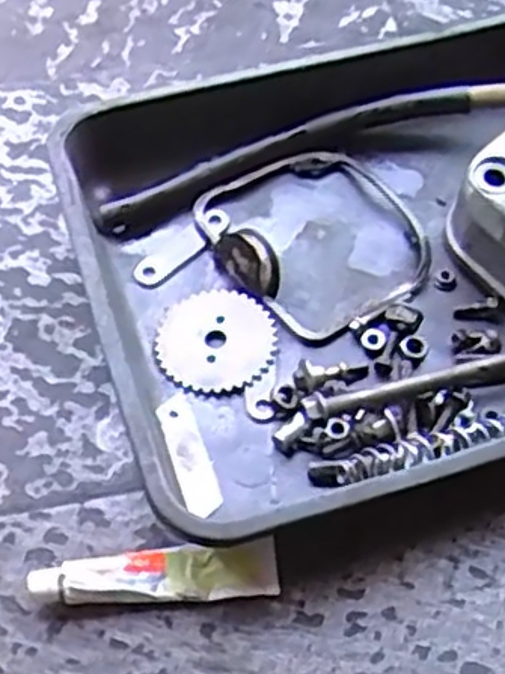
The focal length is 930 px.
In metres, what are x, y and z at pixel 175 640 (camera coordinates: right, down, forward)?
(-0.035, 0.137, 0.416)

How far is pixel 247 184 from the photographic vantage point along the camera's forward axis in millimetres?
562

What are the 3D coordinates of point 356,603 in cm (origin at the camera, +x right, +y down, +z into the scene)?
(4.8, 12.3, 42.2)

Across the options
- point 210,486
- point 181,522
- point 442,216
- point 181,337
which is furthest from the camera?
point 442,216

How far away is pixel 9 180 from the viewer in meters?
0.577

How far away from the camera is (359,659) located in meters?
0.407

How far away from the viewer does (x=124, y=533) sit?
44.7 centimetres

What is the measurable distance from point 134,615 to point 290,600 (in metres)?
0.071

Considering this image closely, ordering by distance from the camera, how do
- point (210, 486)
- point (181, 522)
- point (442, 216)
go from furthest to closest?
point (442, 216), point (210, 486), point (181, 522)

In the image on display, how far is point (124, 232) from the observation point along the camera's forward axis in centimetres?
54.9

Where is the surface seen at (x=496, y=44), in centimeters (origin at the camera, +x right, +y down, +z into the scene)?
(14.7, -17.5, 56.7)

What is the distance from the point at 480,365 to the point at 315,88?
8.07 inches

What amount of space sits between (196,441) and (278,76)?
226 millimetres

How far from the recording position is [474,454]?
0.409 meters

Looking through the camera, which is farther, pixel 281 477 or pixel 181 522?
pixel 281 477

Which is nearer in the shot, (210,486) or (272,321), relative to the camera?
(210,486)

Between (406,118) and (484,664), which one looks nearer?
(484,664)

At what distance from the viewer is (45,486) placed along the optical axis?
1.519 ft

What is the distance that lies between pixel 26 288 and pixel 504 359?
263mm

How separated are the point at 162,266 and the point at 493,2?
0.323 metres

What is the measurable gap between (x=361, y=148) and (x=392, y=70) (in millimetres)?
49

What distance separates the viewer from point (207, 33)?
65.3cm

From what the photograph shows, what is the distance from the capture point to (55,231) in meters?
0.552
